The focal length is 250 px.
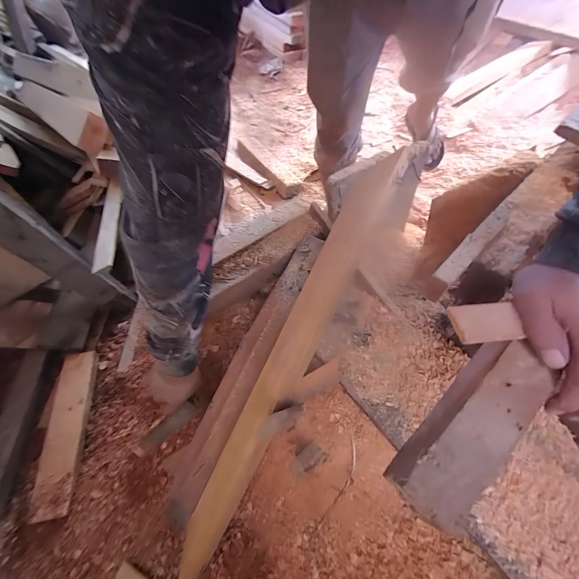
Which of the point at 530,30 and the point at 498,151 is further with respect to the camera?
the point at 530,30

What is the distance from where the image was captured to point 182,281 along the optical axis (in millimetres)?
298

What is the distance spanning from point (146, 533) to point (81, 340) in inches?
19.31

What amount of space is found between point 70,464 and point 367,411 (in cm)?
66.0

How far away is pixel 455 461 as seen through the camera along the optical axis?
201mm

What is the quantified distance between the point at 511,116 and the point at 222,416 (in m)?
1.887

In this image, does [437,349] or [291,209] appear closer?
[437,349]

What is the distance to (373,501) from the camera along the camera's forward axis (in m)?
0.440

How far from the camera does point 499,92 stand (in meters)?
1.338

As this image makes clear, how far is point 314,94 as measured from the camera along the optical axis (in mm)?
536

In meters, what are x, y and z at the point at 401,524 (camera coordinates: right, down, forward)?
(0.189, 0.399, 0.427)

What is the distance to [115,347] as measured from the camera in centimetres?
73.6

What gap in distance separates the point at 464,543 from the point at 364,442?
190 mm

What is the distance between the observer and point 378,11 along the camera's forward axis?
0.432 metres

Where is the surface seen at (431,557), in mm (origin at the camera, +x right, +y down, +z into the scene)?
(218, 413, 388)

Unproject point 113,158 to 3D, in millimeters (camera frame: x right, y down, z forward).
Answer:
(-486, -363, 695)

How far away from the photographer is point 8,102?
93.2 cm

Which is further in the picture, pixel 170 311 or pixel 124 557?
pixel 124 557

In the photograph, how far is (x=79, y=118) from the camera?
80.1 cm

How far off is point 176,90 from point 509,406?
0.361 m

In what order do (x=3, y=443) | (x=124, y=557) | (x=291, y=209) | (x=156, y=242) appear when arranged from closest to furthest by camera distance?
(x=156, y=242), (x=124, y=557), (x=3, y=443), (x=291, y=209)

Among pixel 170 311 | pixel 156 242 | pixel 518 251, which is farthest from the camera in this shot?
pixel 518 251

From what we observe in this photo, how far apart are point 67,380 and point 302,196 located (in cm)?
98.2
